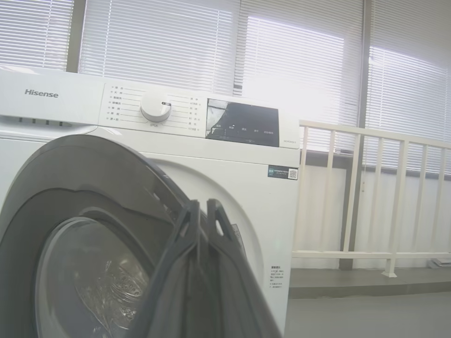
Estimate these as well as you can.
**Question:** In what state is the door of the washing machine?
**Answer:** The door of the washing machine is open.

**Question:** The control dial seen at (156, 107): how wide?
**Answer:** Around 5.2 cm.

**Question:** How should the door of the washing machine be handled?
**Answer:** The door should be held by its rim and swung gently on its hinge without being forced.

**Question:** Along the viewing direction, how far away is the control dial seen at (156, 107)?
**Answer:** Around 40.7 cm.

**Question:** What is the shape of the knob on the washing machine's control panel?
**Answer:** The knob is round.

